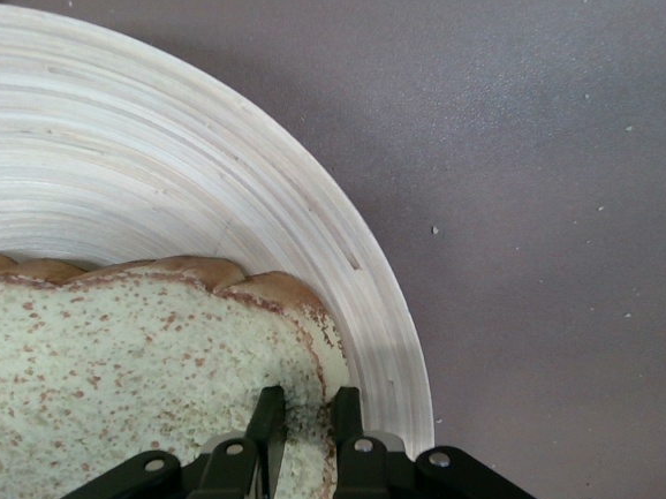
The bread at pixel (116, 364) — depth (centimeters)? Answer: It's roughly 16 cm from the lens.
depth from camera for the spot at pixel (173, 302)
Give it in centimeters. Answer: Its depth is about 16 cm.
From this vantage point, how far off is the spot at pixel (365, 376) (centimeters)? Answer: I'd say 16 cm.
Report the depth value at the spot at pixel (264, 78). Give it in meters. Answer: Approximately 0.17 m.
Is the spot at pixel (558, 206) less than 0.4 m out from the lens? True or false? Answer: true
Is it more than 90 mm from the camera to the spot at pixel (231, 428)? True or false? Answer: true
